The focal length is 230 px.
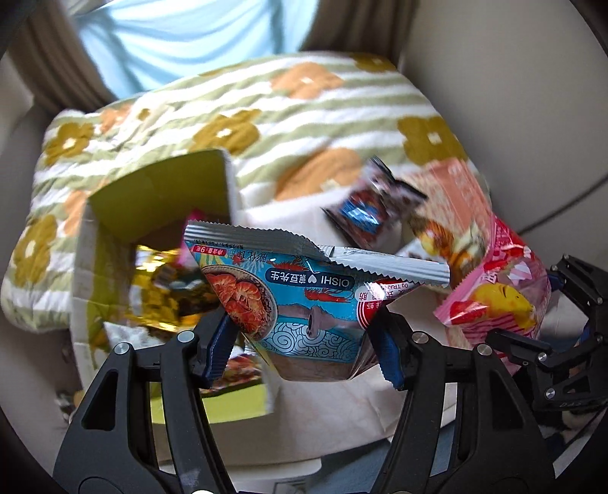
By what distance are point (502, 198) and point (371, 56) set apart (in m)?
0.979

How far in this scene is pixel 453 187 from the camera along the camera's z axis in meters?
0.395

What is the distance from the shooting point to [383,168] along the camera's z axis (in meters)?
0.352

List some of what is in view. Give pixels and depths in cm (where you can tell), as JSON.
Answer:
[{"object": "pink bag", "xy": [497, 297]}, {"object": "gold-wrapped snack", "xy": [159, 288], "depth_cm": 25.9}, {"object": "dark chocolate snack bag", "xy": [372, 212], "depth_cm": 33.3}, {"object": "white table", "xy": [334, 402], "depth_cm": 25.9}, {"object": "blue Oishi shrimp-cracker bag", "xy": [300, 300], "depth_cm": 8.7}, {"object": "open yellow-green box", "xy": [159, 197], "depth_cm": 32.0}]

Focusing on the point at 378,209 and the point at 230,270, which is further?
the point at 378,209

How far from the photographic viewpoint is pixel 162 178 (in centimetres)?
29.7

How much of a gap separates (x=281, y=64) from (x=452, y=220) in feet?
3.256

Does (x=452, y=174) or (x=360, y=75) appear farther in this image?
(x=360, y=75)

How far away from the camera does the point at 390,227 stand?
0.334 m

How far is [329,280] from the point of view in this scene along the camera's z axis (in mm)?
86

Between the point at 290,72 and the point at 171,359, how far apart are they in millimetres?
1103

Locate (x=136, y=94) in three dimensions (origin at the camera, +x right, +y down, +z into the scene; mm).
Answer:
(-938, -778, 874)

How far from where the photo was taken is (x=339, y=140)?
2.246ft

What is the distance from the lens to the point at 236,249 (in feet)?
0.283

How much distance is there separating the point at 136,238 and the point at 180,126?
610 millimetres

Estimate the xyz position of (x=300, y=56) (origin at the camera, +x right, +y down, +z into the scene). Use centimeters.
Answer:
(-2.2, -87.0, 91.0)

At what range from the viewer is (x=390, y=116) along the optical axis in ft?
2.458
